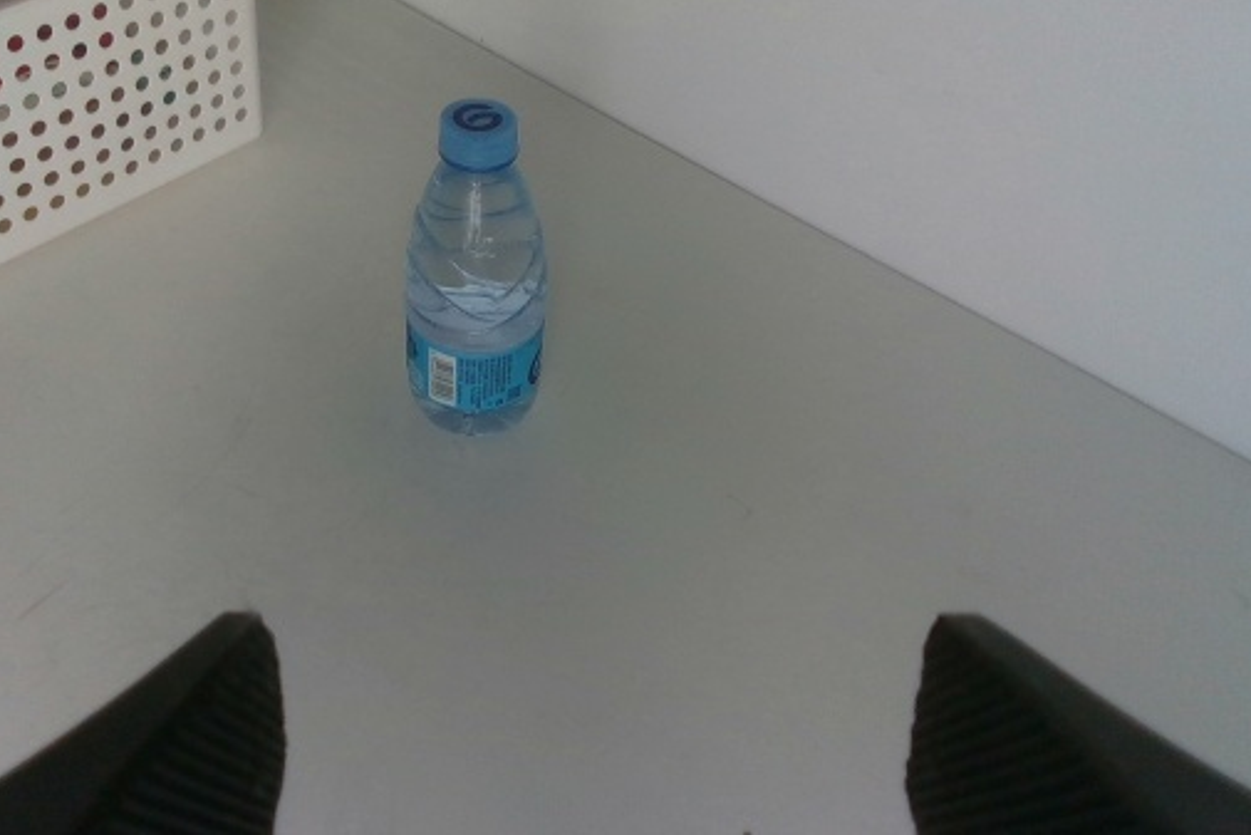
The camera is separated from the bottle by 48 cm.
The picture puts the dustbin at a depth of 56 cm.
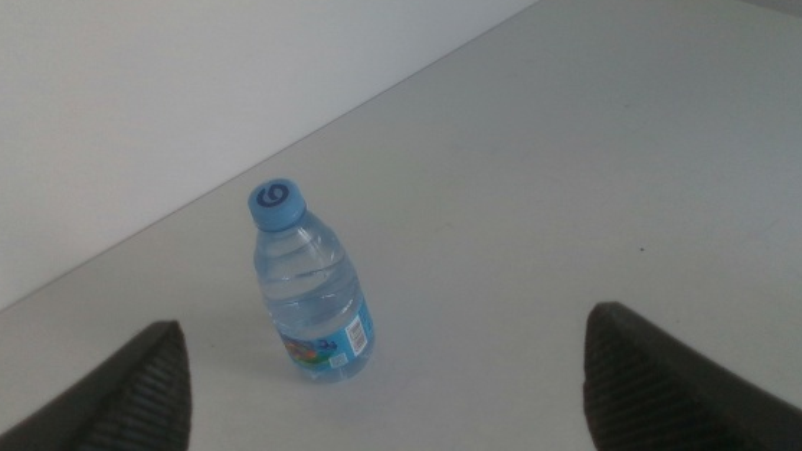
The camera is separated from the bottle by 42 cm.
